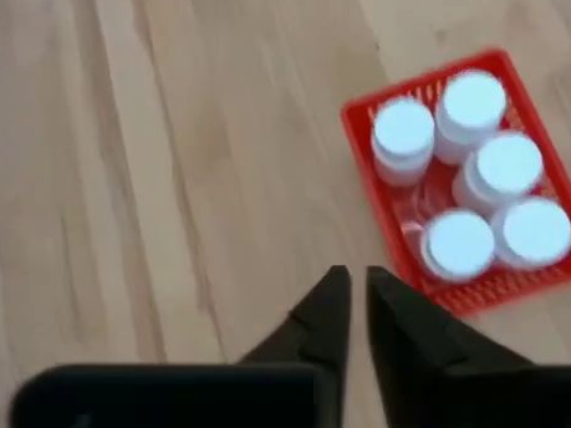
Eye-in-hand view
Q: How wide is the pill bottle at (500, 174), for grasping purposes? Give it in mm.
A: 35 millimetres
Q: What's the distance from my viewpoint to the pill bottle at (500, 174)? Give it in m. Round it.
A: 0.23 metres
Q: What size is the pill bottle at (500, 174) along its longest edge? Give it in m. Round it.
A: 0.06 metres
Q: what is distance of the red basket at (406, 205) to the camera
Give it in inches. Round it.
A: 12 inches
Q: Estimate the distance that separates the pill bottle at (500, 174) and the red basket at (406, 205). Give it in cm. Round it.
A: 9 centimetres
